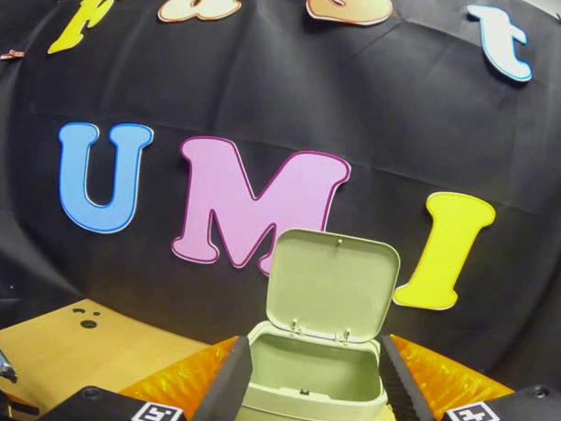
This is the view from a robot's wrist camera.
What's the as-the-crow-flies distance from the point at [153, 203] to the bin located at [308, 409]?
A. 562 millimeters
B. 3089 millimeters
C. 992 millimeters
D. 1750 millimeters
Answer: A. 562 millimeters
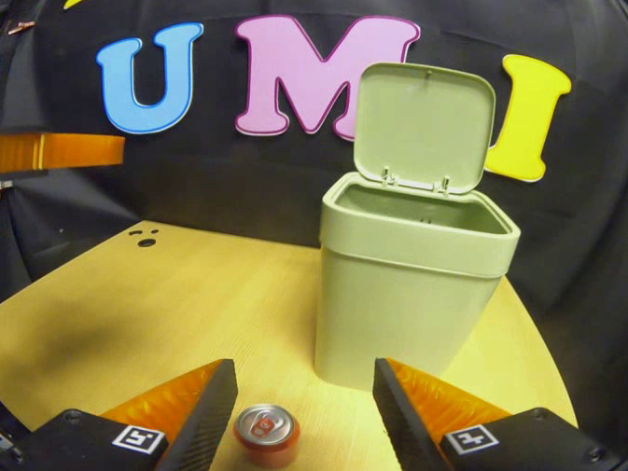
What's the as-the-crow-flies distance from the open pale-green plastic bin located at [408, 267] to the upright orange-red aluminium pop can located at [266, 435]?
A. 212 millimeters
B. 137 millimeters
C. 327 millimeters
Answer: A. 212 millimeters
